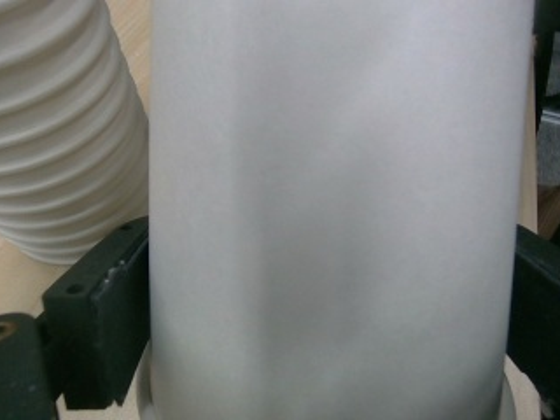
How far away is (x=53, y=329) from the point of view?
2.57 inches

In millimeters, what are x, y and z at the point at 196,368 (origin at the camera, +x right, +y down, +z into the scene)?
(-15, 28, 67)

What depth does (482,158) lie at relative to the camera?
58 millimetres

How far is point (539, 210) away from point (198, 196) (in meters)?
0.330

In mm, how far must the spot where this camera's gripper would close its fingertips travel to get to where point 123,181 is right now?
97

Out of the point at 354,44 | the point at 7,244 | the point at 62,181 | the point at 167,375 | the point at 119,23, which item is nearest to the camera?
the point at 354,44

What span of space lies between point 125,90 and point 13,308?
0.115 meters

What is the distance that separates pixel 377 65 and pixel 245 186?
0.025 meters

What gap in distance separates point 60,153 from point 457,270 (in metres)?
0.129

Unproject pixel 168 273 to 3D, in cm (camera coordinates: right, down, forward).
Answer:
(-2.0, 1.2, 7.0)

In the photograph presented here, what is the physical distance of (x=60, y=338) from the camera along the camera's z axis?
2.59 inches

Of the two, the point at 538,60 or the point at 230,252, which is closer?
the point at 230,252

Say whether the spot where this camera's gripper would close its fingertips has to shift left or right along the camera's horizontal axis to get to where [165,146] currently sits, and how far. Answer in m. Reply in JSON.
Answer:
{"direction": "left", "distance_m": 0.029}

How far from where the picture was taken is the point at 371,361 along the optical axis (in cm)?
6.0

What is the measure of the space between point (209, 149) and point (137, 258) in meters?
0.034

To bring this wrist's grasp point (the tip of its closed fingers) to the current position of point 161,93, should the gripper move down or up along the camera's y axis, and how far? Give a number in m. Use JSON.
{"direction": "up", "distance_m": 0.026}

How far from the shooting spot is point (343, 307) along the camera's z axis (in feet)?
0.192

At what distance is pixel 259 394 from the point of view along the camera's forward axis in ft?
0.205

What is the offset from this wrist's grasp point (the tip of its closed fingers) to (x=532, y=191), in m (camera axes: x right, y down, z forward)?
(0.140, -0.017, 0.112)

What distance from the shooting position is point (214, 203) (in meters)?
0.060

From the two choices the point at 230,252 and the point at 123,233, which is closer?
the point at 230,252

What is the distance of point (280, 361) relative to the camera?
61 millimetres

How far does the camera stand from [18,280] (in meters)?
0.181

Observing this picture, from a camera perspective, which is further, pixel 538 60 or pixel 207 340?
pixel 538 60

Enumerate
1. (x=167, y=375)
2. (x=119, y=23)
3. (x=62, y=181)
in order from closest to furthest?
1. (x=167, y=375)
2. (x=62, y=181)
3. (x=119, y=23)

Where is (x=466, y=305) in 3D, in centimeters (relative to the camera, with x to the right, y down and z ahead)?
(3.0, 1.5, 6.1)
